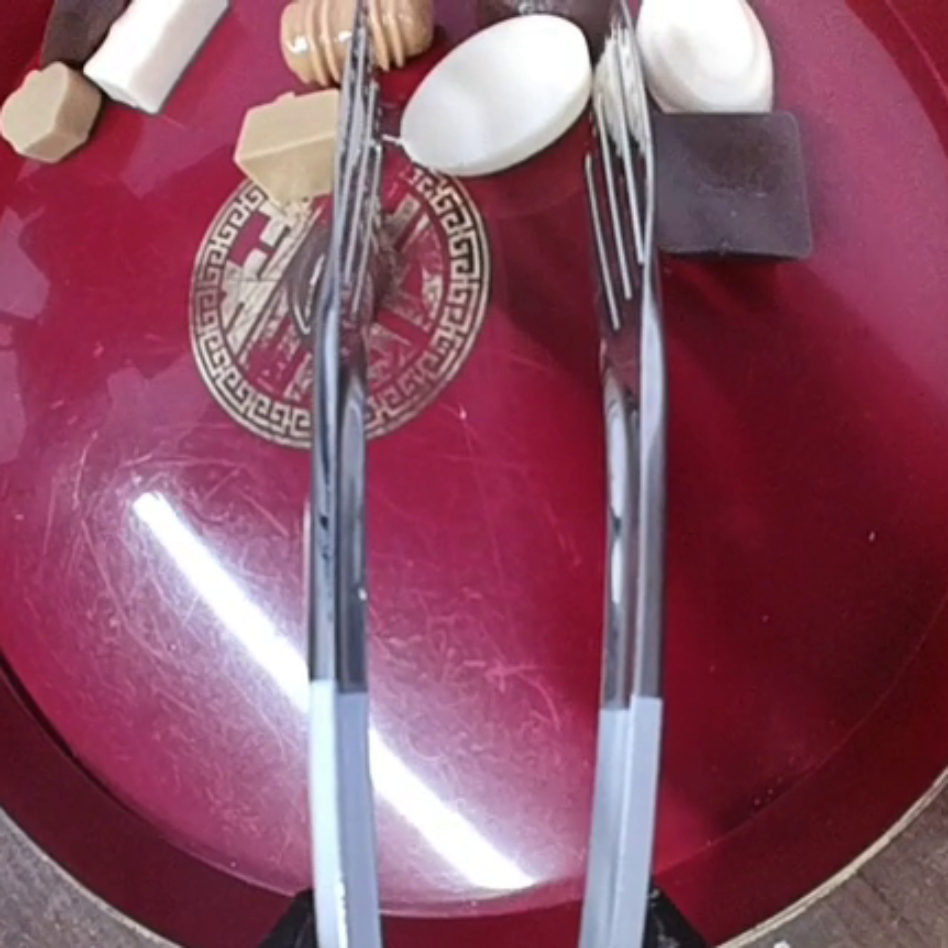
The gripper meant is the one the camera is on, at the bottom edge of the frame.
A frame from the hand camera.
(1) side-to-side offset of the tan chocolate @ (49, 115) from fingertips
[A] 10.8cm to the left [B] 10.8cm to the right
Solution: A
(2) Please report the distance between the fingertips and the round red tray @ (84, 397).
[A] 7.2cm [B] 10.4cm [C] 5.0cm [D] 15.0cm
Solution: D
(3) How far must I push the gripper forward so the fingertips line up with the round white chocolate @ (509, 89)?
[A] 14.7cm [B] 26.8cm [C] 48.9cm [D] 8.1cm
Solution: D
(4) what's the forward distance to the tan chocolate @ (49, 115) from the fingertips along the gripper's pointing direction
[A] 7.0cm [B] 18.7cm [C] 11.5cm [D] 4.3cm
Solution: C
(5) Operator question: how far should I jog the arm left/right and up/down to center on the round white chocolate @ (509, 89)?
[A] 0.6cm to the right, 11.1cm down [B] 0.6cm to the right, 11.1cm up
Solution: B
